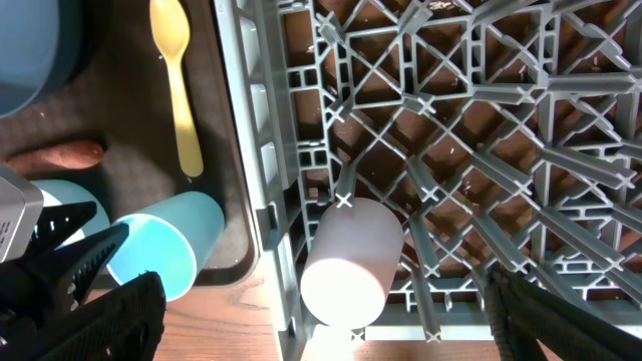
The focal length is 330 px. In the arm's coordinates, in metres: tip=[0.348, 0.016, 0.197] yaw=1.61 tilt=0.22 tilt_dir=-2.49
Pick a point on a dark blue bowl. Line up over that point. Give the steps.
Dark blue bowl: pixel (41, 23)
Going straight down, the gripper lands at: (342, 186)
Error right in the image ≈ -0.282 m
Error up in the image ≈ 0.120 m
Image right, in the arm's axes = (cos(yaw), sin(yaw)) = (cos(1.61), sin(1.61)) = (-0.039, 0.999)
Image up, in the arm's axes = (-sin(yaw), cos(yaw)) = (-0.999, -0.039)
Move = error right * image right + error up * image up = -0.282 * (-0.039, 0.999) + 0.120 * (-0.999, -0.039) = (-0.109, -0.286) m
New position = tip + move = (0.348, 0.016) + (-0.109, -0.286) = (0.239, -0.270) m
Length of the move = sqrt((-0.109)^2 + (-0.286)^2) = 0.306 m
Already lined up (within 0.02 m)? 0.306 >= 0.02, so no
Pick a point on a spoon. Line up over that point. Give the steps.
Spoon: pixel (171, 25)
Going straight down, the gripper lands at: (342, 186)
Error right in the image ≈ -0.151 m
Error up in the image ≈ 0.114 m
Image right, in the arm's axes = (cos(yaw), sin(yaw)) = (cos(1.61), sin(1.61)) = (-0.039, 0.999)
Image up, in the arm's axes = (-sin(yaw), cos(yaw)) = (-0.999, -0.039)
Move = error right * image right + error up * image up = -0.151 * (-0.039, 0.999) + 0.114 * (-0.999, -0.039) = (-0.108, -0.155) m
New position = tip + move = (0.348, 0.016) + (-0.108, -0.155) = (0.240, -0.139) m
Length of the move = sqrt((-0.108)^2 + (-0.155)^2) = 0.189 m
Already lined up (within 0.02 m)? 0.189 >= 0.02, so no
